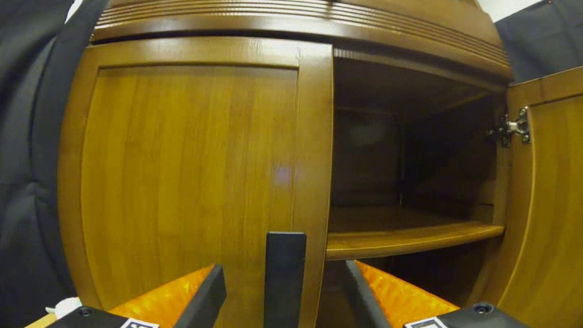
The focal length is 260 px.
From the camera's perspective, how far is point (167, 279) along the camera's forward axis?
20.7 cm

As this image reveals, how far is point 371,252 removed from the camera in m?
0.23

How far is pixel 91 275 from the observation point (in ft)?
0.62

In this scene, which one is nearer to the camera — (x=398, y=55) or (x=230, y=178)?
(x=230, y=178)

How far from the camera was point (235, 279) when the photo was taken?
21.5cm

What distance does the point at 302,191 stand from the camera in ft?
0.73

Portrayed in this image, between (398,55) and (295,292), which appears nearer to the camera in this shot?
(295,292)

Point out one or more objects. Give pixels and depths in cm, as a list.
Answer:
- shoe cabinet (302,13): 22.4 cm
- shelf (413,235): 27.3 cm

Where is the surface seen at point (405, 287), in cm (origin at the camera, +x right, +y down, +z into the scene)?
(5.9, 7.3, 10.8)

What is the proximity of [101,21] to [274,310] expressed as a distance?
0.41 m

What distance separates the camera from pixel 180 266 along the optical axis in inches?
8.23

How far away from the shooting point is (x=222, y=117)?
0.21m

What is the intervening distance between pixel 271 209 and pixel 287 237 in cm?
4.3

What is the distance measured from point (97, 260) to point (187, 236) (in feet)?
0.39

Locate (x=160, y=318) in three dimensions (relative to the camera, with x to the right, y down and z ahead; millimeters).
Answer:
(-55, 77, 79)

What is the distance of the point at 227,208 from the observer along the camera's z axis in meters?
0.22

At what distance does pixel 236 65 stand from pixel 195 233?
0.588 ft
